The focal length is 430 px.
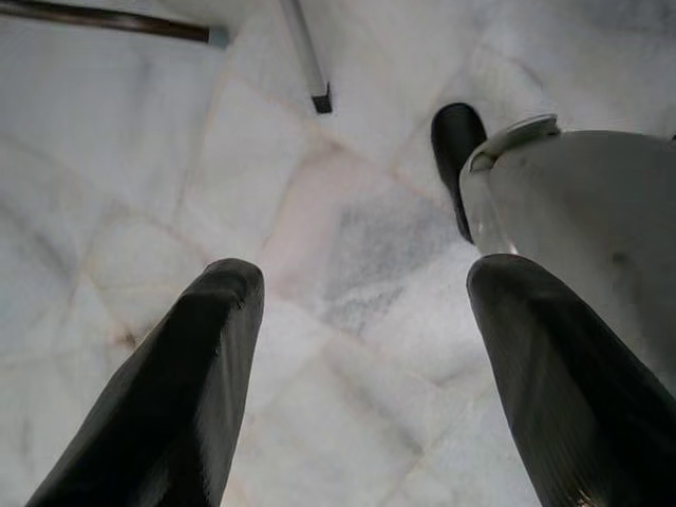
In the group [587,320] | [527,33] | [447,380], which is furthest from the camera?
[447,380]

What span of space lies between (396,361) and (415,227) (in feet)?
0.718

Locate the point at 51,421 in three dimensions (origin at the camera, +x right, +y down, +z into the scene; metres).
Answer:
(-0.567, 0.326, 0.843)

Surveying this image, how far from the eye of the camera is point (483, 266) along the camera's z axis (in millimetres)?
97

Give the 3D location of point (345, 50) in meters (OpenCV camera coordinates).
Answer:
(0.006, -0.268, 0.562)

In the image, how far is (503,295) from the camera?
0.085 meters

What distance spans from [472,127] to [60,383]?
846 mm

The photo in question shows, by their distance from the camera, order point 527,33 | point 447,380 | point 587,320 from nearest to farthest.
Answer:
1. point 587,320
2. point 527,33
3. point 447,380

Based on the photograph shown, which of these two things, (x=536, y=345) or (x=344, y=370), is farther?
(x=344, y=370)

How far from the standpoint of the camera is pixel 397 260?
0.632m

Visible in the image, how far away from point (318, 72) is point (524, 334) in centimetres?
56.4

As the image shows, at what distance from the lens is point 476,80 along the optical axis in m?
0.557

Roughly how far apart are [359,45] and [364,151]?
135 millimetres

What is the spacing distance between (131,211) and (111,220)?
40 mm

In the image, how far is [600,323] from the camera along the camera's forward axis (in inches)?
2.70

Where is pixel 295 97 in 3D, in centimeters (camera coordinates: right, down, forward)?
(-6.3, -21.4, 58.7)

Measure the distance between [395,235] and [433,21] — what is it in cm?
28.1

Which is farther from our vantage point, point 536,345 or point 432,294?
point 432,294

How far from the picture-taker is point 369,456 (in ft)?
2.437

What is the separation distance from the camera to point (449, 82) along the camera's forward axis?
0.561 m

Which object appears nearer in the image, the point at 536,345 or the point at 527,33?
the point at 536,345

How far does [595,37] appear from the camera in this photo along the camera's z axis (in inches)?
20.80

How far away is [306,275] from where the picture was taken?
65.7 centimetres
